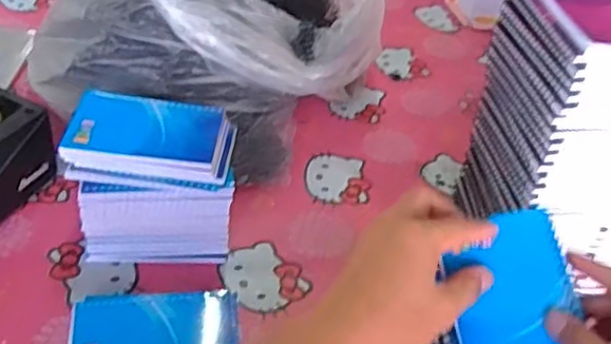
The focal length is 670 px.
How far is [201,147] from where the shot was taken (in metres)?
0.595

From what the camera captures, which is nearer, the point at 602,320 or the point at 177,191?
the point at 602,320

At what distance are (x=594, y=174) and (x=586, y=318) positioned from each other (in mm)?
165

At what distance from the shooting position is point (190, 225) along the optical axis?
2.062ft

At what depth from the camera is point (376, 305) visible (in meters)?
0.393

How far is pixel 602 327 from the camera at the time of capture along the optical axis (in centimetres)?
45.5

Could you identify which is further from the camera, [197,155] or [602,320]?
[197,155]

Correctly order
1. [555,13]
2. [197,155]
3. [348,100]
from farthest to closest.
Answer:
[348,100]
[197,155]
[555,13]

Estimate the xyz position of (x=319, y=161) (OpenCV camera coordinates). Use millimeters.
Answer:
(16, -12, 794)

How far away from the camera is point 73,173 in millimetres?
586

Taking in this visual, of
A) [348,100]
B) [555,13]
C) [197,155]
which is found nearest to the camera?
[555,13]

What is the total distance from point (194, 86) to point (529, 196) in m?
0.346

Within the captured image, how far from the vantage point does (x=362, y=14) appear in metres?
0.793

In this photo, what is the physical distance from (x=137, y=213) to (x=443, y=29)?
66.1 centimetres

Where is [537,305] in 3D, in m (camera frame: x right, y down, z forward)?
(0.153, 0.088, 0.449)

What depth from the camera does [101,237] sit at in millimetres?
625

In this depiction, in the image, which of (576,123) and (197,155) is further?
(197,155)

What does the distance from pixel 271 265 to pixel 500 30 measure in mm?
313

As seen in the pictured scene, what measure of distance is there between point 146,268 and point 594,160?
41.8cm

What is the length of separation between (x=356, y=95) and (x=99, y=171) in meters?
0.402

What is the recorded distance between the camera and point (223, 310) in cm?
58.1

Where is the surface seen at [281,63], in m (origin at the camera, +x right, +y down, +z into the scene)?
(-0.026, -0.117, 0.715)

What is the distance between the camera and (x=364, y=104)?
884mm
